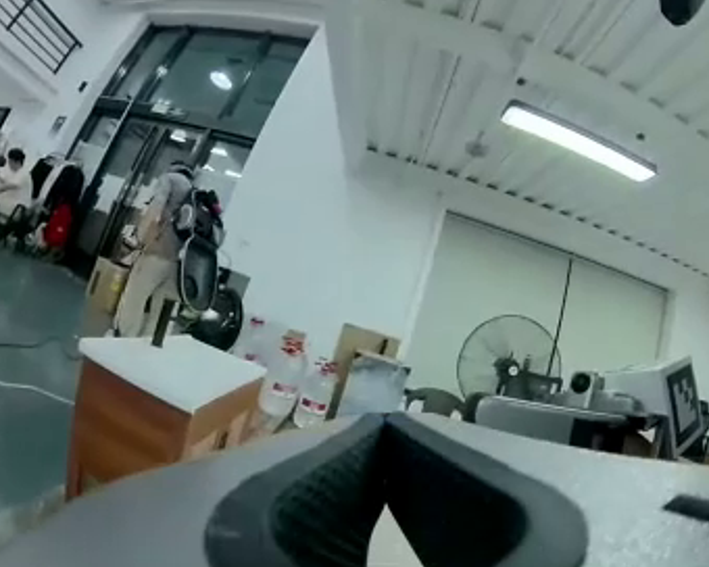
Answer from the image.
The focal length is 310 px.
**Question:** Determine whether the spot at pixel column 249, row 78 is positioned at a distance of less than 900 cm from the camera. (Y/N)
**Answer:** Y.

